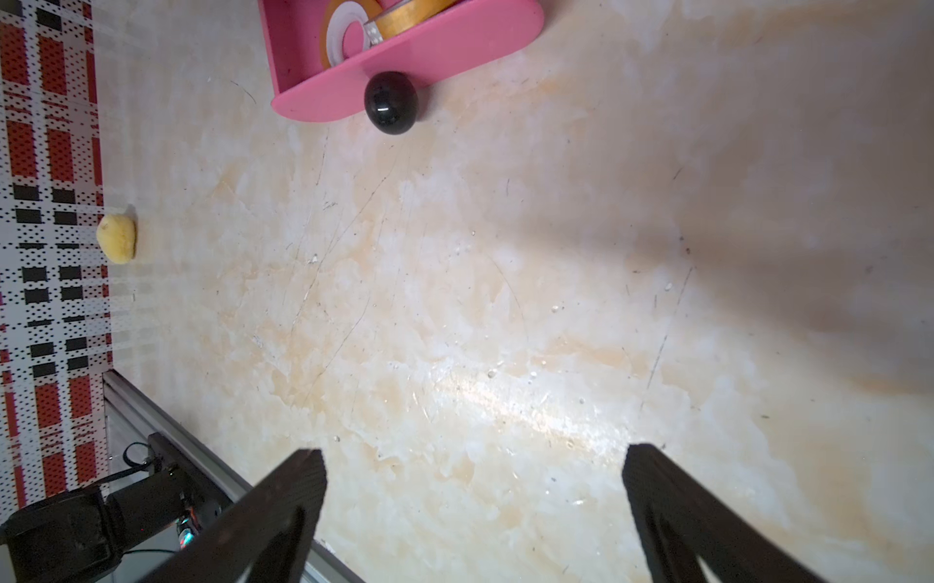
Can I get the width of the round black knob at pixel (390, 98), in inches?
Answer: 1.2 inches
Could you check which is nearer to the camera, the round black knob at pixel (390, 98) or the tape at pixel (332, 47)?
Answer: It looks like the round black knob is nearer.
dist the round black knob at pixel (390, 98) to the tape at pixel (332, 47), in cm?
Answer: I get 8.3 centimetres.
